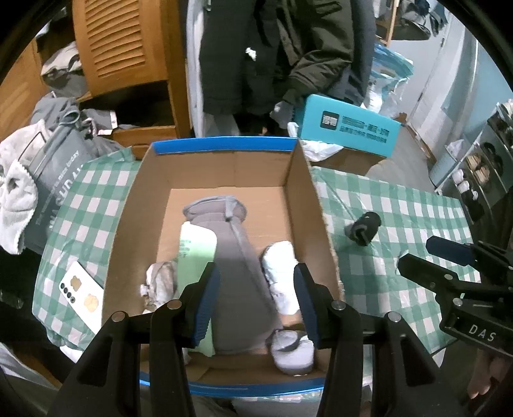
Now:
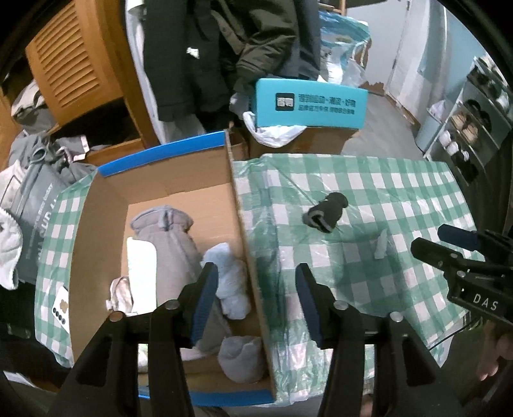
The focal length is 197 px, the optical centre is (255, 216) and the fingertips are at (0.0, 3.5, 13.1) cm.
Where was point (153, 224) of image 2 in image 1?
[214, 213]
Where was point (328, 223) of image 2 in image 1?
[368, 238]
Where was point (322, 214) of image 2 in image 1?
[365, 229]
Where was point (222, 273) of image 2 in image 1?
[281, 270]
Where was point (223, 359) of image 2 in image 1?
[276, 351]
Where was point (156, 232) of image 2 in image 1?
[215, 221]
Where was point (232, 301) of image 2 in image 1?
[286, 297]
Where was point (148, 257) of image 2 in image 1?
[206, 245]
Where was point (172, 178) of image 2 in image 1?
[229, 171]
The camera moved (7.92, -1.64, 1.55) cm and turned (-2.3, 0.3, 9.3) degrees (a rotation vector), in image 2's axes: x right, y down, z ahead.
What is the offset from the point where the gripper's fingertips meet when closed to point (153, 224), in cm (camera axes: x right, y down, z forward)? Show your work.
Same point in image 1: (214, 213)
Lens distortion: too large to triangulate
Depth ≈ 23.4 cm
Right of the camera ≈ -13.4 cm
Down from the camera ≈ 1.1 cm
From the fingertips = (right, down, depth) - fingertips = (-13.4, 1.1, 23.4) - (0.0, 3.5, 13.1) = (-13.4, -2.4, 10.3) cm
Between the fingers? no
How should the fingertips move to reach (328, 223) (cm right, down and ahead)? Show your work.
Same point in image 1: (368, 238)
Lens distortion: too large to triangulate
Depth ≈ 26.7 cm
Right of the camera ≈ 10.5 cm
Down from the camera ≈ 1.1 cm
From the fingertips = (right, down, depth) - fingertips = (10.5, 1.1, 26.7) - (0.0, 3.5, 13.1) = (10.5, -2.4, 13.6) cm
Between the fingers? no
